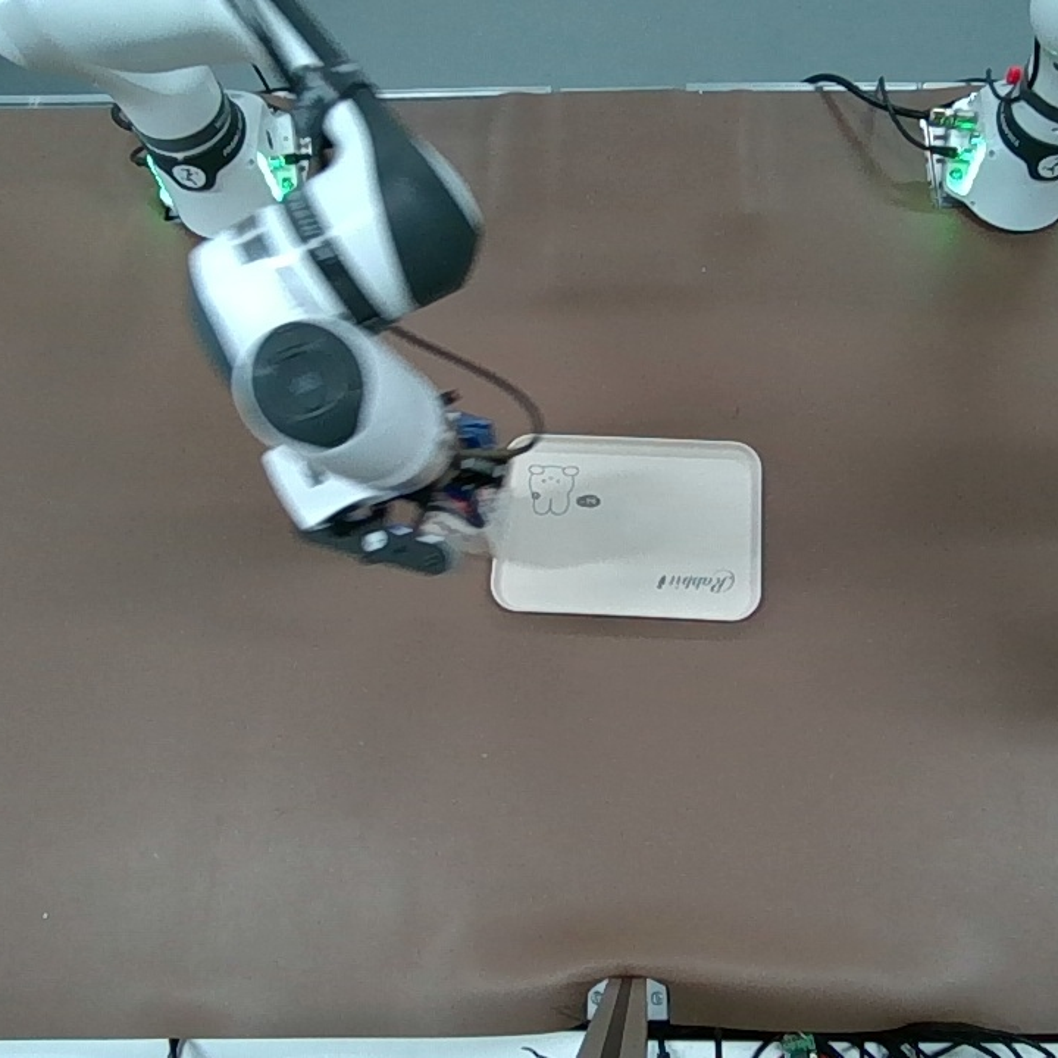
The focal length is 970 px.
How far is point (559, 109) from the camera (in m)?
1.34
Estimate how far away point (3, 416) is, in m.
1.20
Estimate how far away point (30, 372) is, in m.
1.22
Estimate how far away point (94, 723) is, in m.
1.06
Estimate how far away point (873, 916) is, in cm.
97.9
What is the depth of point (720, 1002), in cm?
94.2
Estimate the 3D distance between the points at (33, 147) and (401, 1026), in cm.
124.7
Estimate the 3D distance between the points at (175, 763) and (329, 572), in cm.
26.1
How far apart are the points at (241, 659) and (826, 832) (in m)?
0.67
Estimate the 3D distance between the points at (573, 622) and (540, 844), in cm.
24.2
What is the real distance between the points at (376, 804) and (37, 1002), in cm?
37.5
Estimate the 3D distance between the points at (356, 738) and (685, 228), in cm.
75.7
